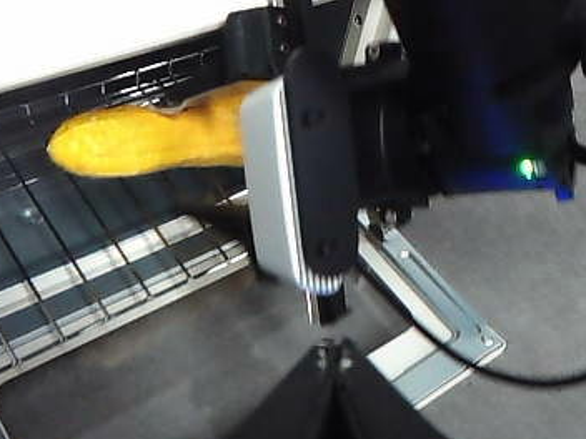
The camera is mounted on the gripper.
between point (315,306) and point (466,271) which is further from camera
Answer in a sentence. Point (466,271) is further.
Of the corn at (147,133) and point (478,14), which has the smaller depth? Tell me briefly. point (478,14)
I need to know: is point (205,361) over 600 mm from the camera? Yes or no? no
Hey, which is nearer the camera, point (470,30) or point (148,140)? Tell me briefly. Should be point (470,30).
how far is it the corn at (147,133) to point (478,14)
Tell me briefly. Best guess: 159 mm.
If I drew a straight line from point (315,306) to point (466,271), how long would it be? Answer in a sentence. It comes to 280 mm.
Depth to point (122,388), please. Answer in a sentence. Its depth is about 438 mm.
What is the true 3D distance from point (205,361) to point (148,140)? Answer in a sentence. It's about 176 mm.
